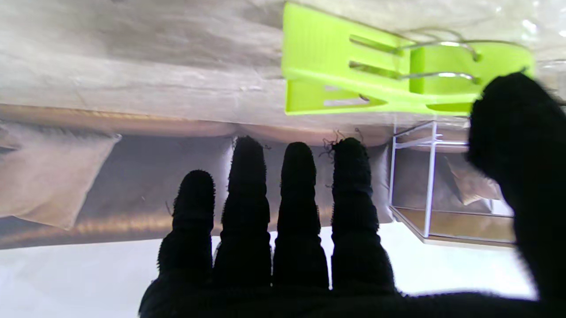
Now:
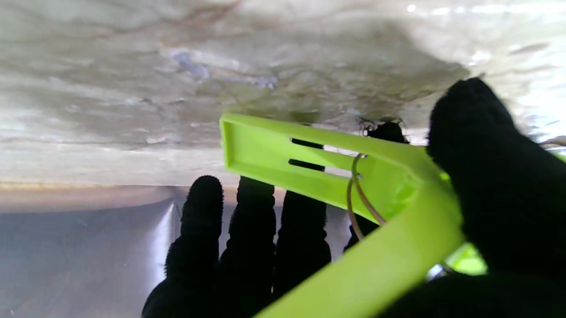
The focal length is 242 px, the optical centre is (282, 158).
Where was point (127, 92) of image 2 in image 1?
[246, 65]
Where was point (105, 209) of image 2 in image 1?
[191, 137]
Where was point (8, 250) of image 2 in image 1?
[135, 159]
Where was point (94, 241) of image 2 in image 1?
[186, 159]
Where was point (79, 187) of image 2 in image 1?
[173, 120]
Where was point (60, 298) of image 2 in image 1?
[169, 193]
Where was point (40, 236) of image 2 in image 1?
[152, 152]
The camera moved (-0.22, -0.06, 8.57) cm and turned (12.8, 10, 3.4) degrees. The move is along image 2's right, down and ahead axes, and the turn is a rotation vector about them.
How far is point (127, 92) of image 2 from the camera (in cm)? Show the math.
Same point in image 1: (246, 65)
Lens distortion: small
Corrected for the turn = (246, 65) rotated by (-12.8, -10, -3.4) degrees = (201, 124)
Parallax in x = 201 - 127 = 74 px
Pixels from centre = 201 - 282 = -81 px
Depth = (focal length × move right - pixels from centre × move ahead) / parallax = (242 × (-0.22) - (-81) × 8.57) / 74 = (-53.24 - (-694.17)) / 74 = 640.93 / 74 = 8.7 cm
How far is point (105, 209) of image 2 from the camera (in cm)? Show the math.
Same point in image 1: (191, 137)
Lens distortion: small
Corrected for the turn = (191, 137) rotated by (-12.8, -10, -3.4) degrees = (138, 199)
Parallax in x = 138 - 105 = 33 px
Pixels from centre = 138 - 282 = -144 px
Depth = (focal length × move right - pixels from centre × move ahead) / parallax = (242 × (-0.22) - (-144) × 8.57) / 33 = (-53.24 - (-1234.08)) / 33 = 1180.84 / 33 = 35.8 cm
